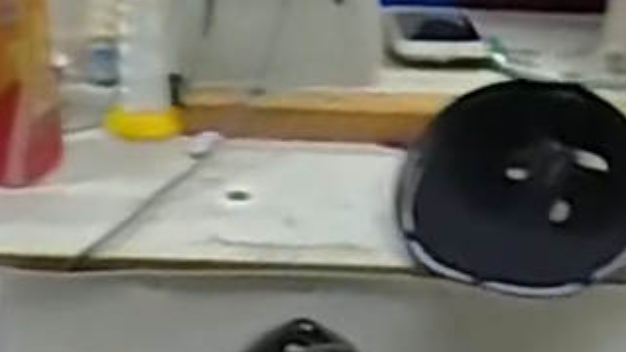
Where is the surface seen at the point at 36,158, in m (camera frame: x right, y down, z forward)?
(-0.193, -0.012, 0.890)

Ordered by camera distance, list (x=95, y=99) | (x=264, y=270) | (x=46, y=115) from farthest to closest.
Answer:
1. (x=95, y=99)
2. (x=46, y=115)
3. (x=264, y=270)

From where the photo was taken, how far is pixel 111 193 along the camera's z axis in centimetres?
87.9

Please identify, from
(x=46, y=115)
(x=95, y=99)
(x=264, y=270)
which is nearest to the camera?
(x=264, y=270)

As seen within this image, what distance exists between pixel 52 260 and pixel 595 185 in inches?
14.47

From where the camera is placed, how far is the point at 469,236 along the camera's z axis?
87.3 cm

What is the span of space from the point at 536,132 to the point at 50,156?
350 mm

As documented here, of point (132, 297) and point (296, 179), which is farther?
point (296, 179)

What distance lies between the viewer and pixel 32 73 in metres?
0.849

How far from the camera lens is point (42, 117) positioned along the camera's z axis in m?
0.878

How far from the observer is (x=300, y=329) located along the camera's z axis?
768 mm

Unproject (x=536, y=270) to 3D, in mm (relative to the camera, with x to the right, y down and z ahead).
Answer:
(147, 62, 827)

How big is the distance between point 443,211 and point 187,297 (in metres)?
0.209

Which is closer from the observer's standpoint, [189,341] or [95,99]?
[189,341]

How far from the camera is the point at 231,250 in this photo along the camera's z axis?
81.2 centimetres

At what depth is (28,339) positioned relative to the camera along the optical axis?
2.566 ft

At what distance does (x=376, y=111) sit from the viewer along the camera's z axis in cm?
93.9

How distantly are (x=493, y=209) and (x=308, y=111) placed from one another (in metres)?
0.165

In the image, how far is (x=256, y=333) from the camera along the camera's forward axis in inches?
30.90

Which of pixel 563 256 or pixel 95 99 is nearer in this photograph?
pixel 563 256

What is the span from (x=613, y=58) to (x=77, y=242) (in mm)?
481

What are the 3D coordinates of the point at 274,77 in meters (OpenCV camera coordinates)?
(-0.029, -0.076, 0.979)

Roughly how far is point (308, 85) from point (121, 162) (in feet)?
0.509
